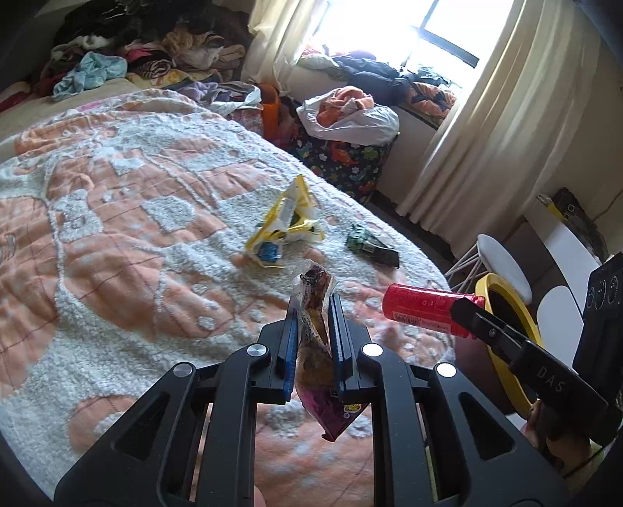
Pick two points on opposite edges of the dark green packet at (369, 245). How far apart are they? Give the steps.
Physical span ≈ 7.0 cm
Edges: (348, 234), (399, 260)
Span in pixels = √((399 - 348)² + (260 - 234)²) = 57 px
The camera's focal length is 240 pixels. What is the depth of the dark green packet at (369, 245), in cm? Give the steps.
Distance from the camera = focal length · physical span / span in pixels = 240 · 7.0 / 57 = 29.5 cm
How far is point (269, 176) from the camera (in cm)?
30.4
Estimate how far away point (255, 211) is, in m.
0.259
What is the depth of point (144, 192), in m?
0.209
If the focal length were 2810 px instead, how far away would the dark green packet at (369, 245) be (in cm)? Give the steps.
Distance from the camera = focal length · physical span / span in pixels = 2810 · 7.0 / 57 = 345.1 cm
